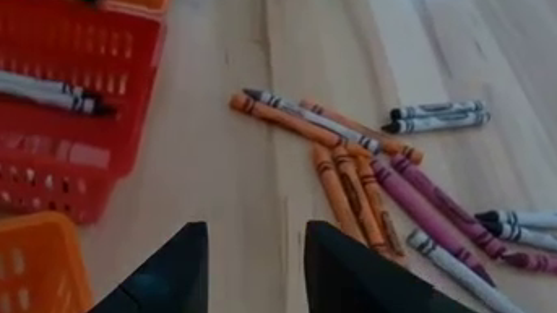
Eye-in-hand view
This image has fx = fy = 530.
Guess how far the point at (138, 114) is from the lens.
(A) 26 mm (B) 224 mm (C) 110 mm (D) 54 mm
B

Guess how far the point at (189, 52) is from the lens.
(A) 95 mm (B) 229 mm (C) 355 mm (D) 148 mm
C

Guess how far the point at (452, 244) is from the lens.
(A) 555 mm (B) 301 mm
B

